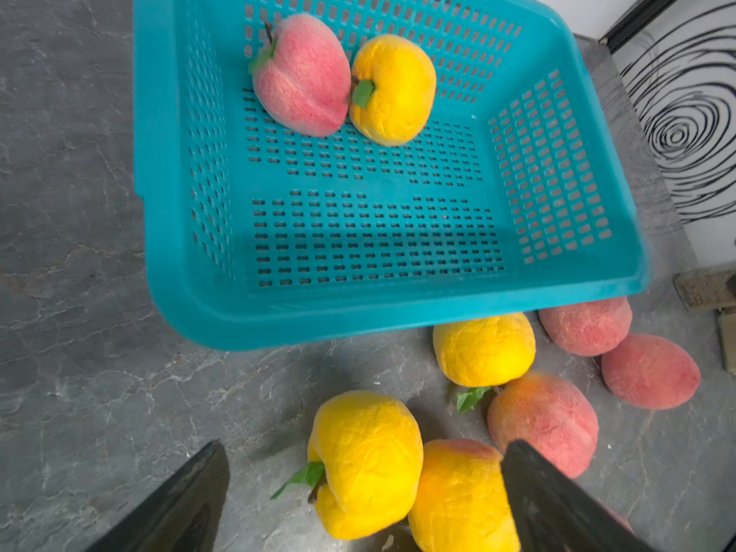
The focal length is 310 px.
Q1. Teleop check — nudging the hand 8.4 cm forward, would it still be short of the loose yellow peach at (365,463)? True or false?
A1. False.

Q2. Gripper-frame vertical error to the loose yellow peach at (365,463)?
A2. Down 6.7 cm.

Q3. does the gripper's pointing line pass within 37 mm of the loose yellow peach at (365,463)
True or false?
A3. False.

